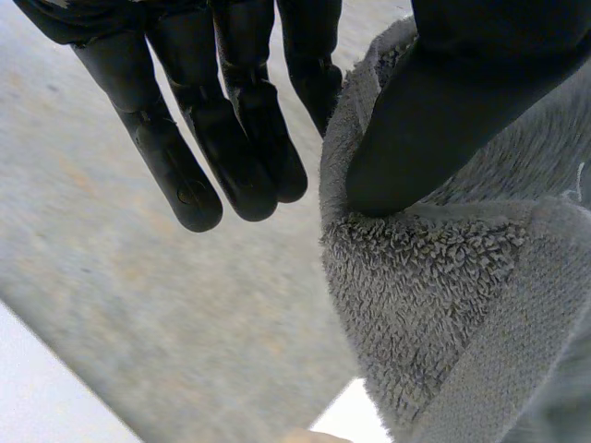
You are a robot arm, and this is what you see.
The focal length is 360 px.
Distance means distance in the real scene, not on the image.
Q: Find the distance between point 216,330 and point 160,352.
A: A string stretched from point 216,330 to point 160,352 would measure 10.0cm.
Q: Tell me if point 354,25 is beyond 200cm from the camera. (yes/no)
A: no
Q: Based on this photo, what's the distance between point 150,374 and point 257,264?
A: A straight line from point 150,374 to point 257,264 would be 25.8cm long.
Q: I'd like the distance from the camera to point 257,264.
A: Along the camera's viewing axis, point 257,264 is 65.3cm out.
